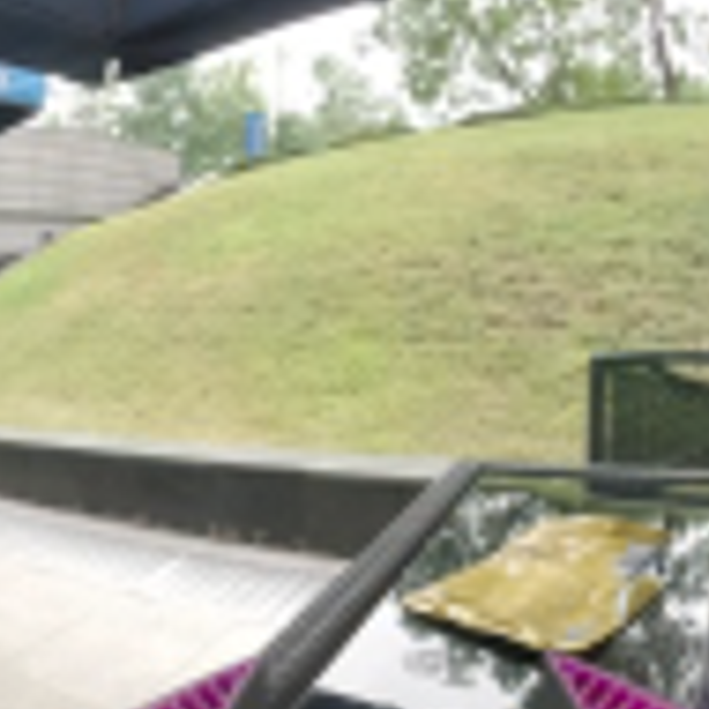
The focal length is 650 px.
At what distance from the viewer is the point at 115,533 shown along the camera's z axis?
2.665m

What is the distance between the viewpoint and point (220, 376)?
12.724 ft

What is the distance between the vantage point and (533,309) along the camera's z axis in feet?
11.553

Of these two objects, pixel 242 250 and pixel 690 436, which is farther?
pixel 242 250

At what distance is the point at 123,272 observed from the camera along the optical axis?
533.7 centimetres

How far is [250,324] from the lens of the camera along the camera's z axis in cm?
419.2

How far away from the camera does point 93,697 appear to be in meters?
1.426

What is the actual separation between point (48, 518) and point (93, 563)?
0.711 metres

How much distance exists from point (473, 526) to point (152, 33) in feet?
7.598

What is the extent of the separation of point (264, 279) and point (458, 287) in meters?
1.424

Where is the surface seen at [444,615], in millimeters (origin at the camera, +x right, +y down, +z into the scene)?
(67, 196, 463)

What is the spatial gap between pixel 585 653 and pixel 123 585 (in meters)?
2.096

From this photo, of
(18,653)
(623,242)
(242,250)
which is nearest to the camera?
(18,653)

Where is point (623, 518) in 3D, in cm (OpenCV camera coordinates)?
(28.8, 17.3, 64.6)

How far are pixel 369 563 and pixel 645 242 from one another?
368.2cm

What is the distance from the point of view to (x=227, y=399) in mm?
3701

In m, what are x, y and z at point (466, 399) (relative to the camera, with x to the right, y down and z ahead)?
(0.547, 0.214, 3.173)

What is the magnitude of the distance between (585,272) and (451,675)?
11.699 ft

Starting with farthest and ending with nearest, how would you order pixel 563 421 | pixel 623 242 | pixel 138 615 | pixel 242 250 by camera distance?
1. pixel 242 250
2. pixel 623 242
3. pixel 563 421
4. pixel 138 615

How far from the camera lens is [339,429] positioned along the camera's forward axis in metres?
3.239

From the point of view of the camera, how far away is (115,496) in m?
2.745

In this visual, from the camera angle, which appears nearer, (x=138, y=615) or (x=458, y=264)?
(x=138, y=615)

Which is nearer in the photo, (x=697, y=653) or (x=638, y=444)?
(x=697, y=653)
